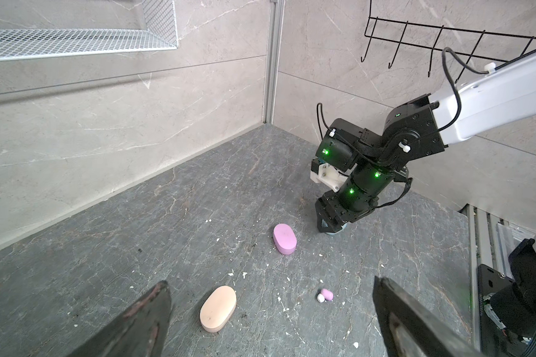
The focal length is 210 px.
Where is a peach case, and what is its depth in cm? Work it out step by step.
Pixel: (217, 308)
Endpoints: (206, 300), (230, 317)
Size in the image = sqrt((230 - 206)**2 + (317 - 300)**2) = 29 px
Physical size ~ 4.4 cm
Distance = focal length * physical size / size in the image = 210 * 4.4 / 29 = 31.9 cm
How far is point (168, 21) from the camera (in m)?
0.368
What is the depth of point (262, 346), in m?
0.303
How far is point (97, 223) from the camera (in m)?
0.422
